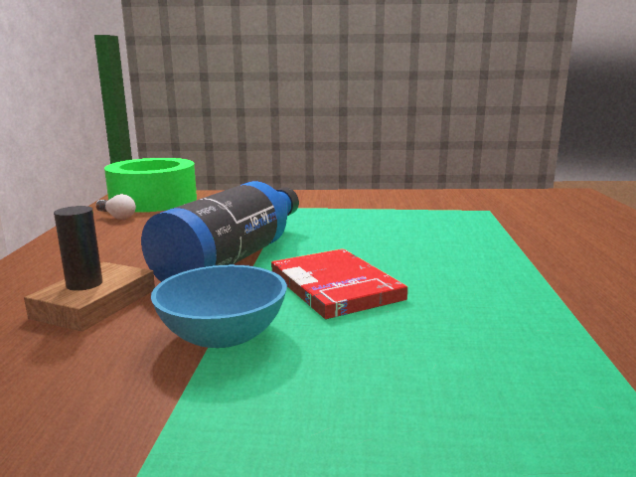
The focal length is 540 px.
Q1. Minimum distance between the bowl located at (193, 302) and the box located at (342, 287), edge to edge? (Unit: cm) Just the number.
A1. 3.1

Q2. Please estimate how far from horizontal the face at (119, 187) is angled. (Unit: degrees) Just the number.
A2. 90

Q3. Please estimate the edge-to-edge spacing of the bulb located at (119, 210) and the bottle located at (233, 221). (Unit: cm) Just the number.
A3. 15.1

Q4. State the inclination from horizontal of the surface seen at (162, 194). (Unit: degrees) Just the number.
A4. 90

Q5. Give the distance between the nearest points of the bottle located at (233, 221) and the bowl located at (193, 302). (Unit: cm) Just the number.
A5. 2.2

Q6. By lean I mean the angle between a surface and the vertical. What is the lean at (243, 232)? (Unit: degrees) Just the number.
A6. 9

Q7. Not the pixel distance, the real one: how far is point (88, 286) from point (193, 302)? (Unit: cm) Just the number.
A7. 8.2

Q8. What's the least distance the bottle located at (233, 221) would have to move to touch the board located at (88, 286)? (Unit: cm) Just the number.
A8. 0.6

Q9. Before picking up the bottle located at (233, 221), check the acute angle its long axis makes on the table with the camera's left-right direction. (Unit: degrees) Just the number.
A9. 63

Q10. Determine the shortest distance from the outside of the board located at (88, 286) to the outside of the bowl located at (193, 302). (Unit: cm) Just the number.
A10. 5.2

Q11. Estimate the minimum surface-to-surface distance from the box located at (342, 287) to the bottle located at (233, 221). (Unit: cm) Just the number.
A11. 2.5

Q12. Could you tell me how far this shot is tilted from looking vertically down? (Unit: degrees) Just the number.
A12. 72

